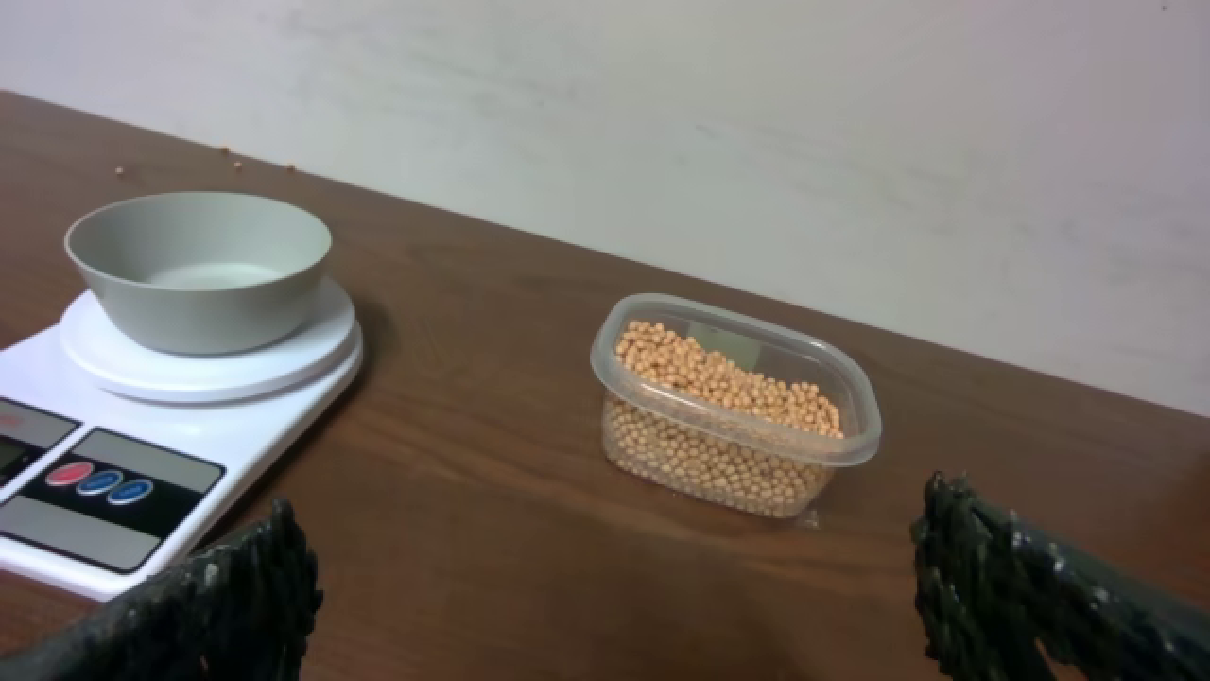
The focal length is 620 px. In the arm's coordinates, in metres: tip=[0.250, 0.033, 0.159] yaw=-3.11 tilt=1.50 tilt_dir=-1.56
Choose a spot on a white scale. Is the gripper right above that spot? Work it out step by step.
White scale: pixel (144, 432)
Going straight down, the gripper lands: below the image
Offset right in the image ≈ -0.186 m
Offset up in the image ≈ 0.157 m
Image right, in the arm's axes = (cos(yaw), sin(yaw)) = (cos(-3.11), sin(-3.11)) = (-1.000, -0.032)
Image up, in the arm's axes = (-sin(yaw), cos(yaw)) = (0.032, -1.000)
Move = offset right × image right + offset up × image up = -0.186 × (-1.000, -0.032) + 0.157 × (0.032, -1.000) = (0.191, -0.151) m
Goal = tip + move = (0.250, 0.033) + (0.191, -0.151) = (0.441, -0.118) m
Distance to move = √(0.191² + (-0.151)²) = 0.243 m
Lined up (within 0.02 m)? 0.243 ≥ 0.02, so no
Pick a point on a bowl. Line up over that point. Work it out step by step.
Bowl: pixel (199, 261)
Going straight down, the gripper lands: below the image
Offset right in the image ≈ -0.224 m
Offset up in the image ≈ 0.272 m
Image right, in the arm's axes = (cos(yaw), sin(yaw)) = (cos(-3.11), sin(-3.11)) = (-1.000, -0.032)
Image up, in the arm's axes = (-sin(yaw), cos(yaw)) = (0.032, -1.000)
Move = offset right × image right + offset up × image up = -0.224 × (-1.000, -0.032) + 0.272 × (0.032, -1.000) = (0.233, -0.265) m
Goal = tip + move = (0.250, 0.033) + (0.233, -0.265) = (0.483, -0.232) m
Distance to move = √(0.233² + (-0.265)²) = 0.353 m
Lined up already (within 0.02 m)? 0.353 ≥ 0.02, so no
